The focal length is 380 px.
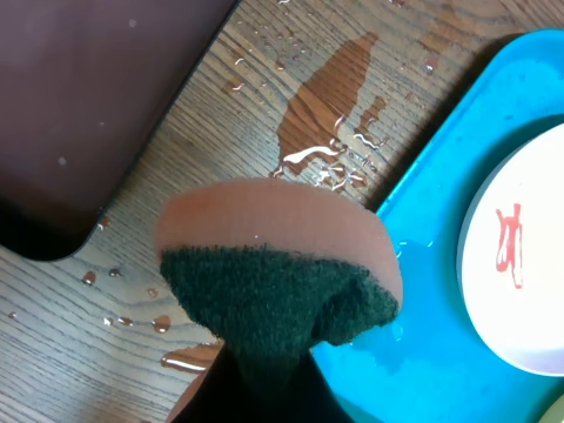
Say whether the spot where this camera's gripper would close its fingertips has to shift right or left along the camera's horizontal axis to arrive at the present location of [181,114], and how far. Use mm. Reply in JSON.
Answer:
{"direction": "left", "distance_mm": 56}

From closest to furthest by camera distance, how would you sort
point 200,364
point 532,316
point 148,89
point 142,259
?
point 148,89, point 142,259, point 200,364, point 532,316

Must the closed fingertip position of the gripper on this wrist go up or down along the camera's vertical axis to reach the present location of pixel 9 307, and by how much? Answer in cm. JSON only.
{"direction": "down", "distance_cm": 2.7}

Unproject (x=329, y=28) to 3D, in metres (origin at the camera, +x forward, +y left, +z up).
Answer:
(0.237, -0.029, 0.113)

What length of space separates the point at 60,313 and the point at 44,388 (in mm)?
56

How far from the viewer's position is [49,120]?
0.214m

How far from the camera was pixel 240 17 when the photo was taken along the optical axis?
226mm

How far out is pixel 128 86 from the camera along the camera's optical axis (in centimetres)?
21.8

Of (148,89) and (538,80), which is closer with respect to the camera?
(148,89)

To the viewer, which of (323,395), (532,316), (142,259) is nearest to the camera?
(323,395)

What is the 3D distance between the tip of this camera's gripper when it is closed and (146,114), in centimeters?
17.4

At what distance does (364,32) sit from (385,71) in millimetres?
27

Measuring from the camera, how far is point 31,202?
22.1 centimetres

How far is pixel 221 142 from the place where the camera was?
0.781 feet

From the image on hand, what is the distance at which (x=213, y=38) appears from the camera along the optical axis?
0.221 metres

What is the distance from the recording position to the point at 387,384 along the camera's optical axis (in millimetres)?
289

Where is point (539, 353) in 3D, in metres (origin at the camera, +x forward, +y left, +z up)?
(0.301, -0.198, -0.109)

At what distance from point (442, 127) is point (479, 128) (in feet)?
0.123

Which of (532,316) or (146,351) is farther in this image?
(532,316)

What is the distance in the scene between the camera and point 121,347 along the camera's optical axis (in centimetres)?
25.2

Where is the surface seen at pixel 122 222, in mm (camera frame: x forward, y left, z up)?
(237, 101, -7)

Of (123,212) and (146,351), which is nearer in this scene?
(123,212)

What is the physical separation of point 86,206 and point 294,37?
164 mm

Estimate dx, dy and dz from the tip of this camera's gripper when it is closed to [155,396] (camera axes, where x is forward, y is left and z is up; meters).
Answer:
(0.168, 0.084, -0.096)

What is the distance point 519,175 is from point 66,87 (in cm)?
29.8

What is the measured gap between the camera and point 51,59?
0.209 m

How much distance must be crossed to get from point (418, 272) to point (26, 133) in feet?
0.879
